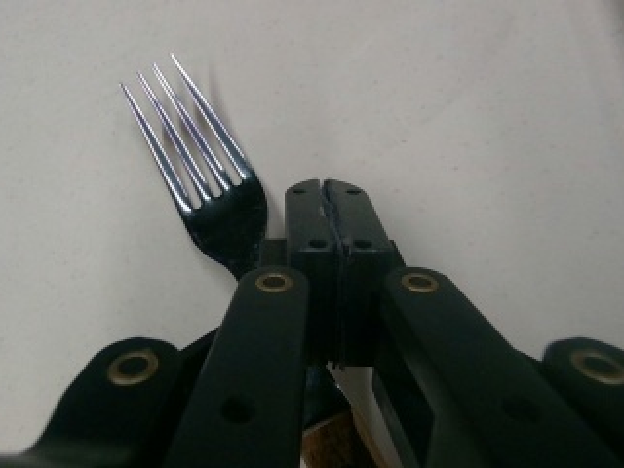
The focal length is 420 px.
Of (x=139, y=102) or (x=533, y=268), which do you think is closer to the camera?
(x=533, y=268)

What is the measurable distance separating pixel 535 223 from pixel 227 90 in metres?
0.093

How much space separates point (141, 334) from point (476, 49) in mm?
121

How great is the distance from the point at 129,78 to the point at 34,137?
0.037m

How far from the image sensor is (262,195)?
117mm

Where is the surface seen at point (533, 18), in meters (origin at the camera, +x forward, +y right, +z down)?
(0.120, 0.062, -0.060)

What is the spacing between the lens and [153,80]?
134 millimetres

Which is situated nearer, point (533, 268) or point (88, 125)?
point (533, 268)

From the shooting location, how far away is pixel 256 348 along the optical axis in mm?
60

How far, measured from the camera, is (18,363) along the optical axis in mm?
114

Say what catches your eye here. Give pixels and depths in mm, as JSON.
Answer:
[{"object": "shiny four-tined metal fork", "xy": [205, 186], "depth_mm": 121}]

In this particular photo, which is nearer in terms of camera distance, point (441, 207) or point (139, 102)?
point (441, 207)

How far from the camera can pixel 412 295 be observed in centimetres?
7.3

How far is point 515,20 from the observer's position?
121 mm

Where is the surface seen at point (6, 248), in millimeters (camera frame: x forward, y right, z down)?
(125, -93, 4)

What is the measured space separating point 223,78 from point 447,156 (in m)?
0.071

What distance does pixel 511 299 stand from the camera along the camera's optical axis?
0.102m

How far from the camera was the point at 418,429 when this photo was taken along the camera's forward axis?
7.0 centimetres
